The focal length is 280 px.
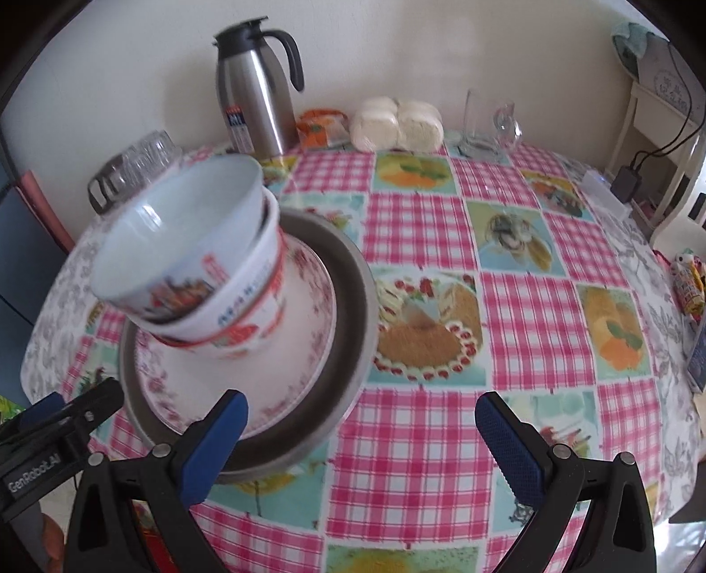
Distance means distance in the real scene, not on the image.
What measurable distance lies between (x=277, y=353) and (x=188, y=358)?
0.08 m

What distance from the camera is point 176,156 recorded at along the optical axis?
1.705 ft

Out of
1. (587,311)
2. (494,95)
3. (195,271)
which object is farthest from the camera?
(494,95)

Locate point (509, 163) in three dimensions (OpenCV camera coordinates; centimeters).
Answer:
(27.3, -22.6, 39.4)

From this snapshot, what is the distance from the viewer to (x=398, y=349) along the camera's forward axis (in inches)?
8.70

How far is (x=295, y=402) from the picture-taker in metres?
0.15

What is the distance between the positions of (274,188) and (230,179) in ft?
0.82

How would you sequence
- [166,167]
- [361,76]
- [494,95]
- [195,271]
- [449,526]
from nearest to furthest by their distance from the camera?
[195,271] < [449,526] < [494,95] < [361,76] < [166,167]

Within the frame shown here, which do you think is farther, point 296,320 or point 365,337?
point 296,320

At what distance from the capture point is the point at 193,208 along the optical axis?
0.16 meters

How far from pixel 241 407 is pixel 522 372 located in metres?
0.22

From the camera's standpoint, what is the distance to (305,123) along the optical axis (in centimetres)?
43.3

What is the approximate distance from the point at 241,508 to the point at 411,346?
0.645ft

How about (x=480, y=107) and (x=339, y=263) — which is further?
(x=480, y=107)

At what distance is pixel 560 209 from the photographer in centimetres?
31.6

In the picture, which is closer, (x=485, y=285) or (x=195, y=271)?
(x=195, y=271)

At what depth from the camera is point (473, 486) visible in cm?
14.8

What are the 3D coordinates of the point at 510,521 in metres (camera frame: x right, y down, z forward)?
(0.122, 0.176, 0.123)

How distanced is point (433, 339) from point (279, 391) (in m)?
0.13

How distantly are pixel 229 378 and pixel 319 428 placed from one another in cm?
8.9

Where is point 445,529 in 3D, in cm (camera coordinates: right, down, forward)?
(6.7, 17.4, 13.1)

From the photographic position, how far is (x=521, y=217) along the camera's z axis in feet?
1.00

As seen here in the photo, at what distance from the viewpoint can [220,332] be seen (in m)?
0.13
